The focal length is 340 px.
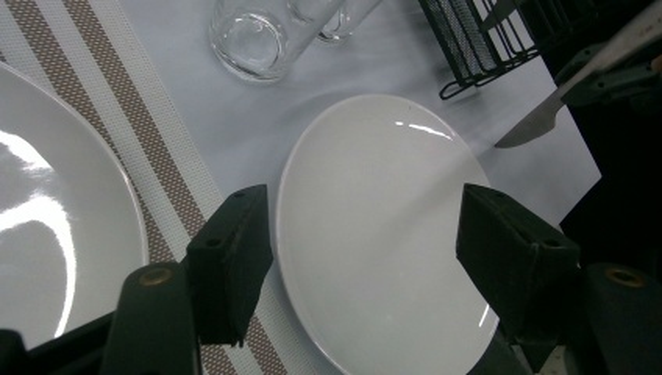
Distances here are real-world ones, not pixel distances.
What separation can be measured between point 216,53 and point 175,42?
2.4cm

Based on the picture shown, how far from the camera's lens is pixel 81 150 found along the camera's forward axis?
15.5cm

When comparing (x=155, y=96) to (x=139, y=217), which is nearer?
(x=139, y=217)

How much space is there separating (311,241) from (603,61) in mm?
206

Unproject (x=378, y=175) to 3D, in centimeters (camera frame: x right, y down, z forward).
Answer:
(3.5, -0.9, 25.3)

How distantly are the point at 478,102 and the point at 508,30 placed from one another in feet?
0.486

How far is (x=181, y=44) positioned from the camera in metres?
0.207

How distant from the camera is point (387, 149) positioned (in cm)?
26.1

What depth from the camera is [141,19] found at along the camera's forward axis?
0.649 ft

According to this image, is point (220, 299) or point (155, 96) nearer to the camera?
point (220, 299)

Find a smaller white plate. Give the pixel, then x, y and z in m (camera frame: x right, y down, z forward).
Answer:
[47,217], at (-0.128, 0.014, 0.152)

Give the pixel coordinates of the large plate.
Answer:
(367,171)

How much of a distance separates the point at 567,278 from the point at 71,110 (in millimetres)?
195

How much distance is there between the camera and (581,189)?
43.8cm

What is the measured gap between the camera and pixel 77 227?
15.4 centimetres

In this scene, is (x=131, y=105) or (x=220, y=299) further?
(x=131, y=105)

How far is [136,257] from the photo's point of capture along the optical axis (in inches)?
6.04

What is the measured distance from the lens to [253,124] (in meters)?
0.220

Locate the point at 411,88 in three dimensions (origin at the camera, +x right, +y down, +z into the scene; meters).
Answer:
(0.074, -0.092, 0.313)
